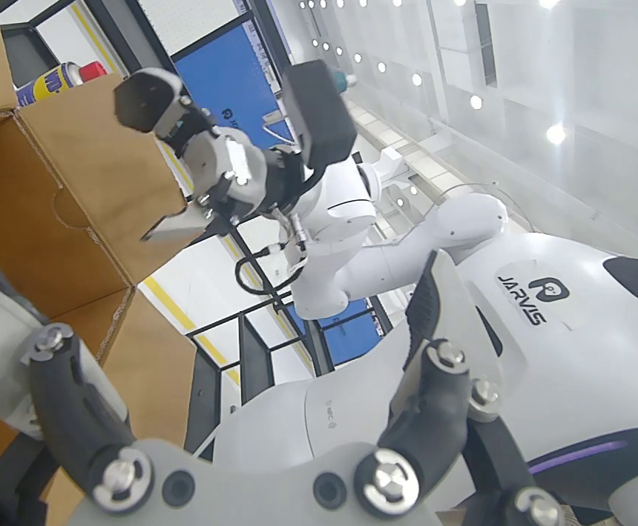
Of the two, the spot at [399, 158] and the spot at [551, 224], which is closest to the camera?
the spot at [551, 224]
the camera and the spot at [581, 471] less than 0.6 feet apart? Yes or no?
no
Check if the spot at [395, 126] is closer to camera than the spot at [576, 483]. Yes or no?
no
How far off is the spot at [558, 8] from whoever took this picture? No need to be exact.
14 feet
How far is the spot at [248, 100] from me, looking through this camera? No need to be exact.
9 feet
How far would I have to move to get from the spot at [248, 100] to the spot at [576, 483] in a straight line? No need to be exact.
9 feet
